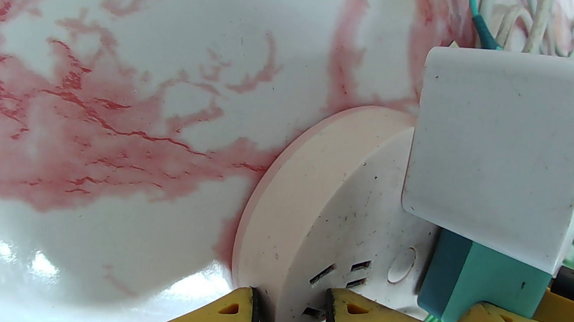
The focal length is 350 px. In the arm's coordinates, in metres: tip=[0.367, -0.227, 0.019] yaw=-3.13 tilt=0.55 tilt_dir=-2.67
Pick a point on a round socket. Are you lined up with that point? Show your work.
Round socket: at (321, 188)
Where the gripper would land: (273, 292)
Offset right in the picture ≈ 0.009 m
Offset up in the picture ≈ 0.034 m
Picture right, in the arm's axes = (cos(yaw), sin(yaw)) = (cos(-3.13), sin(-3.13)) = (-1.000, -0.012)
Picture up, in the arm's axes = (-sin(yaw), cos(yaw)) = (0.012, -1.000)
Move = offset right × picture right + offset up × picture up = 0.009 × (-1.000, -0.012) + 0.034 × (0.012, -1.000) = (-0.009, -0.034) m
Goal = tip + move = (0.367, -0.227) + (-0.009, -0.034) = (0.358, -0.261) m
Distance to move = √((-0.009)² + (-0.034)²) = 0.035 m
Lined up (within 0.02 m)? 0.035 ≥ 0.02, so no
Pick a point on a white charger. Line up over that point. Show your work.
White charger: at (500, 147)
Where the gripper would land: (273, 292)
Offset right in the picture ≈ 0.032 m
Offset up in the picture ≈ 0.050 m
Picture right, in the arm's axes = (cos(yaw), sin(yaw)) = (cos(-3.13), sin(-3.13)) = (-1.000, -0.012)
Picture up, in the arm's axes = (-sin(yaw), cos(yaw)) = (0.012, -1.000)
Move = offset right × picture right + offset up × picture up = 0.032 × (-1.000, -0.012) + 0.050 × (0.012, -1.000) = (-0.031, -0.050) m
Goal = tip + move = (0.367, -0.227) + (-0.031, -0.050) = (0.336, -0.277) m
Distance to move = √((-0.031)² + (-0.050)²) = 0.059 m
Lined up to begin with (within 0.02 m)? 0.059 ≥ 0.02, so no
